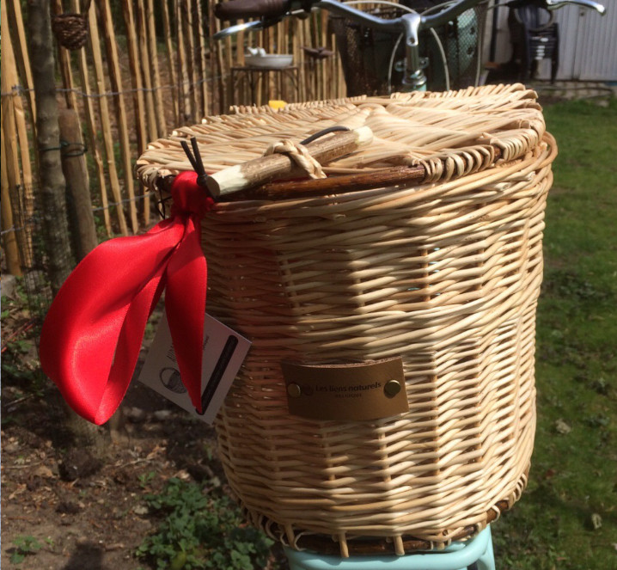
Question: What's the distance from my viewpoint to the woven wicker lid seen at 390,122 in mm? No need to be exact. Reply in plain English.
Answer: The depth of the woven wicker lid seen at 390,122 is 814 millimetres.

Question: Can you estimate how far the woven wicker lid seen at 390,122 is from the wooden twig seen at 285,162 in mm? No need to be exact. Reply in plain English.
Answer: The Euclidean distance from the wooden twig seen at 285,162 to the woven wicker lid seen at 390,122 measures 162 millimetres.

Question: Tell me how far into the scene the white paper tag sits, measured from the camera. Use mm. No need to be exact. Reply in plain English.
Answer: The photo places the white paper tag at a depth of 774 millimetres.

Question: Depth to the wooden twig, please. Use mm. No need to be exact. Reply in plain English.
Answer: From where the picture was taken, the wooden twig is about 678 millimetres away.

Question: How far would I have to move to get from point 238,373 to the black elastic cord seen at 195,161 in a straight line in mm? No need to be exact. Reply in plain English.
Answer: The vector from point 238,373 to the black elastic cord seen at 195,161 has a length of 166 millimetres.

Question: Camera distance of the wicker basket seen at 381,309 in mm? No need to be exact. Reply in plain English.
Answer: The wicker basket seen at 381,309 appears at a camera distance of 715 millimetres.

Question: Estimate depth: the red satin ribbon. Use mm. No need to be exact. Reply in plain English.
Answer: The photo places the red satin ribbon at a depth of 710 millimetres.

Question: How far do you reckon the wicker basket seen at 381,309 is from point 418,273 in mm? No need to be exact. Reply in plain English.
Answer: The 3D distance between the wicker basket seen at 381,309 and point 418,273 comes to 33 millimetres.

